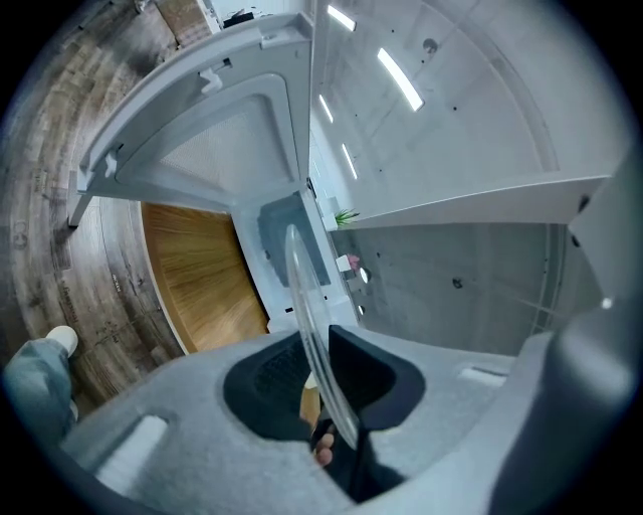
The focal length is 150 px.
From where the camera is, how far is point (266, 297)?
0.400 m

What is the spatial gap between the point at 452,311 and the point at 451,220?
2572 mm

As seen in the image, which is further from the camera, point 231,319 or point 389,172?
point 389,172

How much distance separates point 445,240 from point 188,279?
3210 millimetres

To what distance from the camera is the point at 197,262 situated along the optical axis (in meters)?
0.229

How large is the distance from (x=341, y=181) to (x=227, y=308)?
525.1 cm

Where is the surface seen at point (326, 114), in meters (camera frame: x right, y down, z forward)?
(0.174, -4.583, 3.881)

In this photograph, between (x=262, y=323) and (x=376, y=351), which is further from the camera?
(x=262, y=323)

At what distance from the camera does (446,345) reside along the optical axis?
8.891 ft

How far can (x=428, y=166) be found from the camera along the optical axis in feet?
7.155

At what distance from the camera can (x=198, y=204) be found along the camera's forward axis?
24.9 cm

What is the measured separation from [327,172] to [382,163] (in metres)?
2.026

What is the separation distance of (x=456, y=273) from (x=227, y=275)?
3.241m

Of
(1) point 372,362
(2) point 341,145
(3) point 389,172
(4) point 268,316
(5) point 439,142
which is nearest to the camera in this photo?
(1) point 372,362

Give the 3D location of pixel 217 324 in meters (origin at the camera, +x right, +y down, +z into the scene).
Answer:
(-0.184, 0.125, 0.225)

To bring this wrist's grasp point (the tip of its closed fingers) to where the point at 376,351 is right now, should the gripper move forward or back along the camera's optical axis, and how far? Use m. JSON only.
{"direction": "back", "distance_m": 0.046}

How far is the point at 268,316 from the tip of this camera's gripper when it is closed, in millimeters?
403

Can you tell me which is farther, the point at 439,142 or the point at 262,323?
the point at 439,142

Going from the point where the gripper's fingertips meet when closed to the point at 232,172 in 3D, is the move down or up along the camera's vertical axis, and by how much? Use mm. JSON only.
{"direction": "up", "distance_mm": 190}

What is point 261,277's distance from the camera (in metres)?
0.396

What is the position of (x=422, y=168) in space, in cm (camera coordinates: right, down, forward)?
(192.6, -163.1, 231.9)

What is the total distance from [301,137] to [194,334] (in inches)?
12.57

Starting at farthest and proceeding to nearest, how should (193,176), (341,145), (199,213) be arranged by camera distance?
1. (341,145)
2. (199,213)
3. (193,176)

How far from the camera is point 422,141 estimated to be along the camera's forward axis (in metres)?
2.047

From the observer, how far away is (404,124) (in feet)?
7.125

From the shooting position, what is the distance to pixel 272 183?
0.320 metres

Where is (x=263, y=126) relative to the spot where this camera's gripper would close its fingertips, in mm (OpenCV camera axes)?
(-74, -202, 28)
